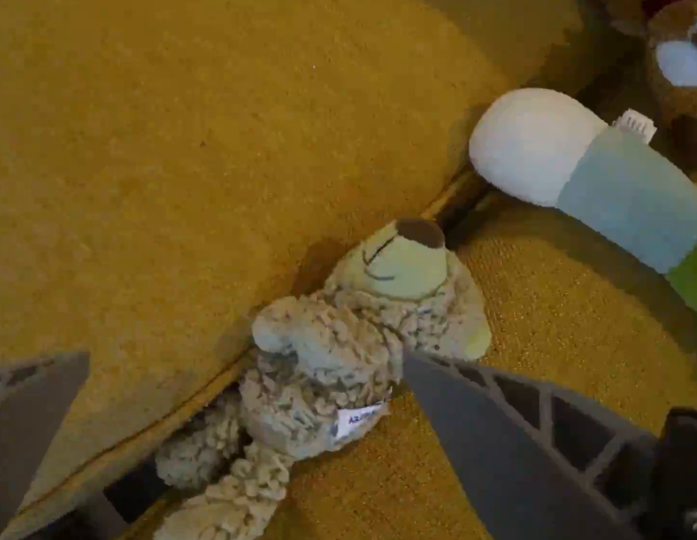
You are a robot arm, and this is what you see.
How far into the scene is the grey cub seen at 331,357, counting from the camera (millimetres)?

158 mm.

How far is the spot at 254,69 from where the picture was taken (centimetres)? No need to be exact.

20 cm.

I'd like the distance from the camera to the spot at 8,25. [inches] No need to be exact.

7 in.

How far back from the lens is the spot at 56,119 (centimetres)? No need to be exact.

17 cm.

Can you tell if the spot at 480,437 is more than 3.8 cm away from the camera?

Yes.

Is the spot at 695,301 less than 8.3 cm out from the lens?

No.

